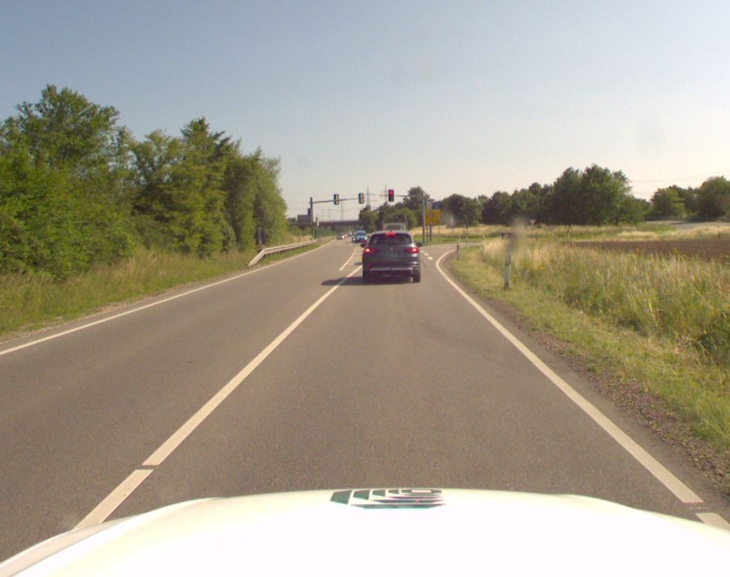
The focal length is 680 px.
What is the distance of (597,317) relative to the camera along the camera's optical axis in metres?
11.6

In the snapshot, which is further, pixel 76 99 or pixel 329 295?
pixel 76 99

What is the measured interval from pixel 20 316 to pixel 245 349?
669 cm

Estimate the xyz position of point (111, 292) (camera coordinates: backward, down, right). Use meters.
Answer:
(-18.14, 0.06, -6.67)

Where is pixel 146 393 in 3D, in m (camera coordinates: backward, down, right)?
(-6.77, 0.99, -2.12)

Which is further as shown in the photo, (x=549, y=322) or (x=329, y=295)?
(x=329, y=295)

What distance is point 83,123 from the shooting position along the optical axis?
28.2m

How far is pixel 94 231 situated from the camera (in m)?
20.0

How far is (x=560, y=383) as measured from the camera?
6862 millimetres

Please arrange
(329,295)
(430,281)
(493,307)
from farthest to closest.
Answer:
1. (430,281)
2. (329,295)
3. (493,307)

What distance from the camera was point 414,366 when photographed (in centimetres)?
777

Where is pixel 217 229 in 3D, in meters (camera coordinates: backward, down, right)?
(-34.65, -3.01, -7.52)

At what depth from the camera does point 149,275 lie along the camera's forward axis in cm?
2059

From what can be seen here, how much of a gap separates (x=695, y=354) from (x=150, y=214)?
1079 inches

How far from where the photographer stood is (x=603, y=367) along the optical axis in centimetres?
748

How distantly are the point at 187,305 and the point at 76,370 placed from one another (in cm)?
719

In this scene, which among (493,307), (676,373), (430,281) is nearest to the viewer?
(676,373)

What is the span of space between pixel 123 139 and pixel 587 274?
22.5 metres

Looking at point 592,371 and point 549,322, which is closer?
point 592,371

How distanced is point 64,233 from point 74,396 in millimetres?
12136

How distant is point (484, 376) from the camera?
7.17 meters

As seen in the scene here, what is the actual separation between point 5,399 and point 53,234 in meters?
12.4

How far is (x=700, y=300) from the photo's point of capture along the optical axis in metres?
10.6
